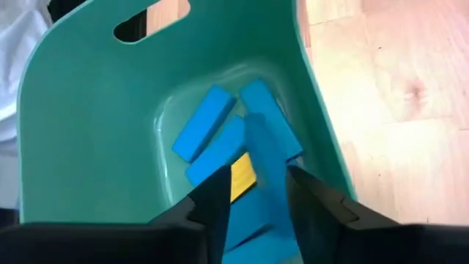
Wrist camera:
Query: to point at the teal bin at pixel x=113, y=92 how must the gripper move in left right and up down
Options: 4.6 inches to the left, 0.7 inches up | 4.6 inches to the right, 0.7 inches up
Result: 4.6 inches to the left, 0.7 inches up
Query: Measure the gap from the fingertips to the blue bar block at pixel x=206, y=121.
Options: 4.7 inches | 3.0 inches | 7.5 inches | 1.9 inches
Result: 4.7 inches
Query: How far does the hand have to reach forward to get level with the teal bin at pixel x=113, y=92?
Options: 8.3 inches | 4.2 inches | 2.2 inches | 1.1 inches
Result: 4.2 inches
